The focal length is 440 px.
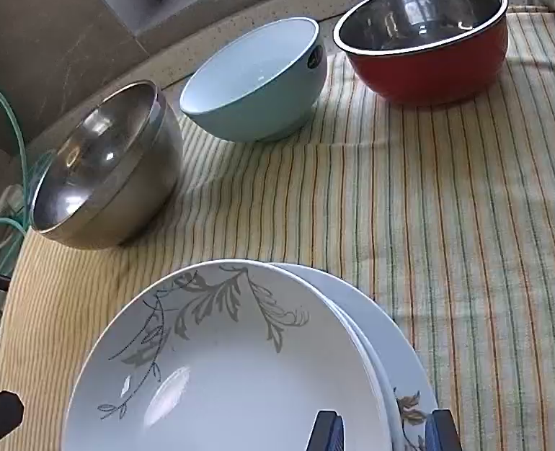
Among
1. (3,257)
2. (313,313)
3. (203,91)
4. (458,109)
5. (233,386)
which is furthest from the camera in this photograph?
(3,257)

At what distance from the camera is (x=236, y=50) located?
34.0cm

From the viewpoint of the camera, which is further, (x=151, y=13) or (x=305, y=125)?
(x=151, y=13)

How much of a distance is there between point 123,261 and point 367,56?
230 millimetres

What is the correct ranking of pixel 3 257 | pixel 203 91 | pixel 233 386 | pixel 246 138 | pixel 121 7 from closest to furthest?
pixel 233 386 → pixel 246 138 → pixel 203 91 → pixel 121 7 → pixel 3 257

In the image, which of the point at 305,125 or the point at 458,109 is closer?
the point at 458,109

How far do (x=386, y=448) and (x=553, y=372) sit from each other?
85 millimetres

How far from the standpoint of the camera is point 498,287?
0.619 feet

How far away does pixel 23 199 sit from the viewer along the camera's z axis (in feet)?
1.856

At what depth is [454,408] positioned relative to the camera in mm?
169

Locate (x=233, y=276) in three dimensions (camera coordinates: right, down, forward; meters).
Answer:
(-0.021, 0.023, 0.208)

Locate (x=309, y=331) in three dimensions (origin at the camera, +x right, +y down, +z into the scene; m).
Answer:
(0.013, 0.045, 0.185)

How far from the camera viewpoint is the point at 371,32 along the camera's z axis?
0.946 feet

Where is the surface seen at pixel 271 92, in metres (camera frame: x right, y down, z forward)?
(-0.007, -0.082, 0.266)

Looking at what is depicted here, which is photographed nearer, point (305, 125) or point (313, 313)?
point (313, 313)

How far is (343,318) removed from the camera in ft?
0.519

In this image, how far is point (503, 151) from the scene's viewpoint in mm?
228

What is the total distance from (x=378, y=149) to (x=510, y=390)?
0.532ft

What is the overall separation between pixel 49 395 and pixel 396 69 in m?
0.352

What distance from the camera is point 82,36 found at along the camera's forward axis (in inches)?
20.29

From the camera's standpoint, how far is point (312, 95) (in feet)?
0.947

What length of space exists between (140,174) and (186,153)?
9.1 cm

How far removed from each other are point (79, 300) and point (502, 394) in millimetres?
327
